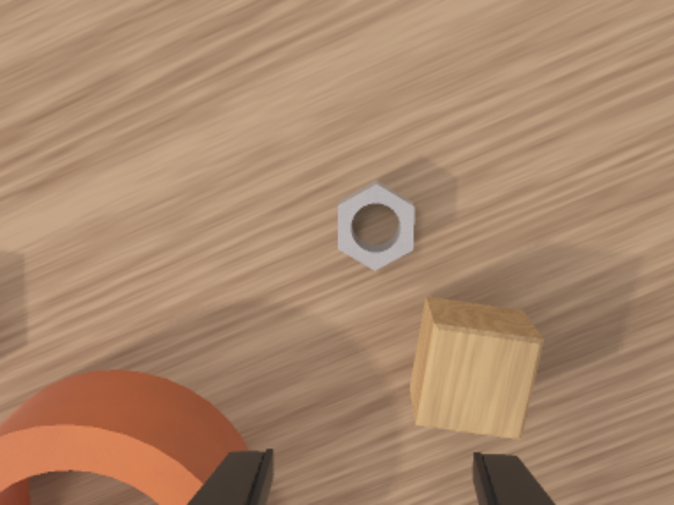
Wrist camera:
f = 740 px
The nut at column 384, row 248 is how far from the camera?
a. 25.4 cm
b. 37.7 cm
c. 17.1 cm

a

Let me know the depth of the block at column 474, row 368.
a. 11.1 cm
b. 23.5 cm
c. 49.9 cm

b

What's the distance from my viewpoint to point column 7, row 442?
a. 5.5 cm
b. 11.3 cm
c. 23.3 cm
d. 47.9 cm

c

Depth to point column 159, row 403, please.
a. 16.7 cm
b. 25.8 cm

b

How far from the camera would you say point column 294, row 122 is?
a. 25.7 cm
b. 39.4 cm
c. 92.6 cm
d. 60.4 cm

a

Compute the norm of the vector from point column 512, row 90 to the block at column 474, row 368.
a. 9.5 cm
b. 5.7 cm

a

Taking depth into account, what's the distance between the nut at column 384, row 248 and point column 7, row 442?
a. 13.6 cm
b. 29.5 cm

a

